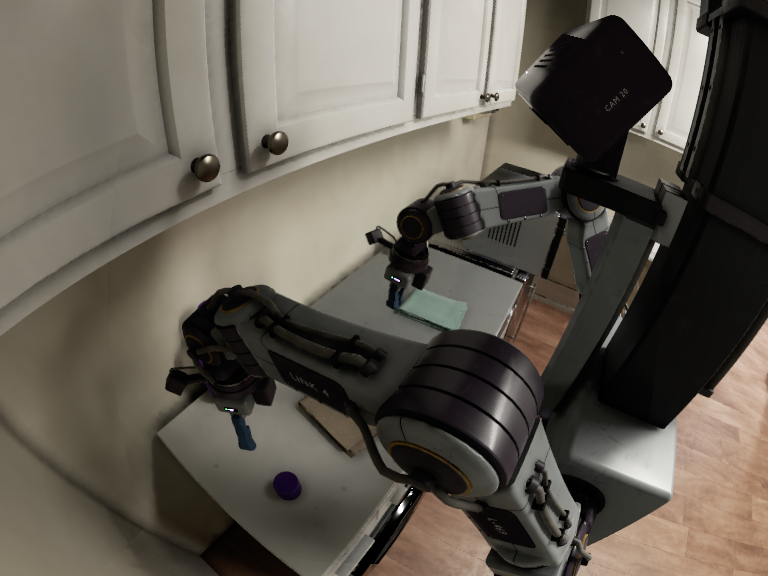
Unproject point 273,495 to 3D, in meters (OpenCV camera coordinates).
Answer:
(-0.242, 0.454, 0.650)

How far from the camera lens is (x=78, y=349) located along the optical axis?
0.52 meters

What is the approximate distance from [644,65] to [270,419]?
3.048 feet

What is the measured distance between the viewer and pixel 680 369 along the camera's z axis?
0.27 metres

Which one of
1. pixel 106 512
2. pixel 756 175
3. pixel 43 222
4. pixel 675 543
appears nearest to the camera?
pixel 756 175

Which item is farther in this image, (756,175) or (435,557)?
(435,557)

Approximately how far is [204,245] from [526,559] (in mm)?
818

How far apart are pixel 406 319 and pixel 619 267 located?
0.85 m

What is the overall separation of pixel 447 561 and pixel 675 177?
7.960 ft

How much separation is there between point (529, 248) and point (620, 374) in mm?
1039

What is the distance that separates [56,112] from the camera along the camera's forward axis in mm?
172

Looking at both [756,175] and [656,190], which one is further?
[656,190]

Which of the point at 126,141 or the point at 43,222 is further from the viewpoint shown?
the point at 126,141

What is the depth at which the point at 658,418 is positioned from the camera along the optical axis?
12.24 inches

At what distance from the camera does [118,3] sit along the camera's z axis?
167mm

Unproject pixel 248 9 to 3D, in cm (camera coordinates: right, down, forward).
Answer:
(-14.7, -30.2, 27.7)

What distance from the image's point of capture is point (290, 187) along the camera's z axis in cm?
91.0

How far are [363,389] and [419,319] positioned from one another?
0.92 metres

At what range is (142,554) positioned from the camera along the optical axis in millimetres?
569

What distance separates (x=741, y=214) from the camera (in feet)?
0.56

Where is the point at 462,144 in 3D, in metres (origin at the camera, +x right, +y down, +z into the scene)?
(0.448, -0.820, 1.860)

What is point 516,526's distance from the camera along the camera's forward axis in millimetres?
200

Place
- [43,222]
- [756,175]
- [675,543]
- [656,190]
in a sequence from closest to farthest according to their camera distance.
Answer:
[756,175]
[43,222]
[656,190]
[675,543]
